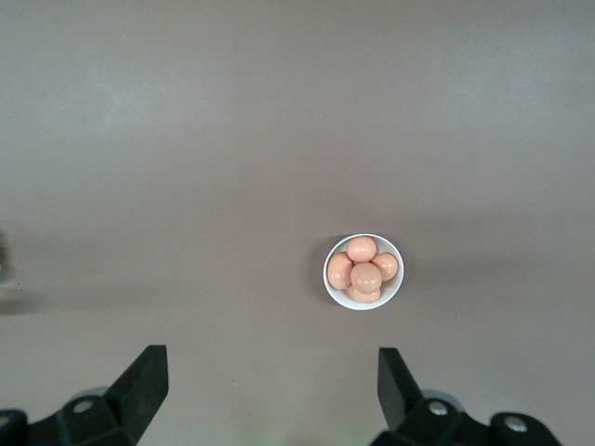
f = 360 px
Compute the depth of the bowl seen at <389, 288> in camera coordinates. Answer in cm. -> approx. 54.0 cm
Euclidean distance, fingertips → the egg seen at <385, 262>? Answer in cm. -> approx. 38.3 cm
How big is the sideways gap from the hand to the bowl seen at <389, 288>, and which way? Answer in cm. -> 14.8 cm right
